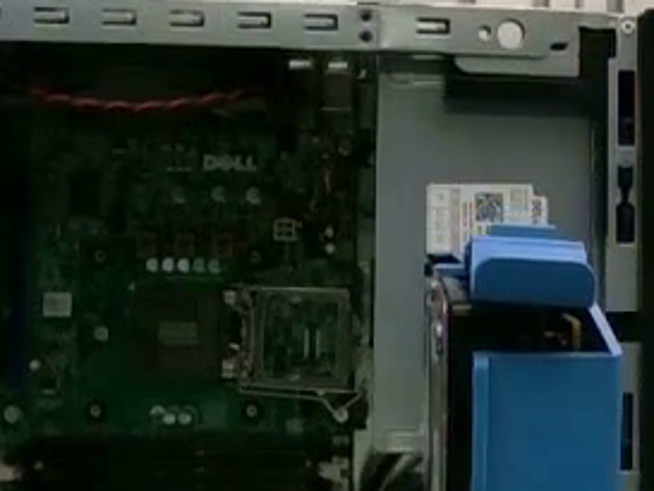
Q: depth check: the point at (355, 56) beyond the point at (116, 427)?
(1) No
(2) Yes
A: 1
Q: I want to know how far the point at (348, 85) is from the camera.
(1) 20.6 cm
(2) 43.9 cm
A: 2
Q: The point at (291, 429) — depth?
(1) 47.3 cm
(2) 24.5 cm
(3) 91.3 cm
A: 1
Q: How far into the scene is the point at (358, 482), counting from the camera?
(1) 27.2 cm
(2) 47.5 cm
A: 2
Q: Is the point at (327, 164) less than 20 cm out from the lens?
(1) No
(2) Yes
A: 1
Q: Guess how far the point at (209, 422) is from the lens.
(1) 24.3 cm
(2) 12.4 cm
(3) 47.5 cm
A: 3
